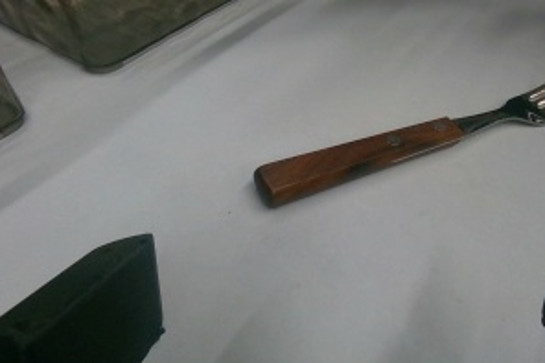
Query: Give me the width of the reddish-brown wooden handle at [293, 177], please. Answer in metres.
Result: 0.014 m
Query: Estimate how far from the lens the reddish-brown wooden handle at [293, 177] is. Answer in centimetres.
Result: 15.4 cm
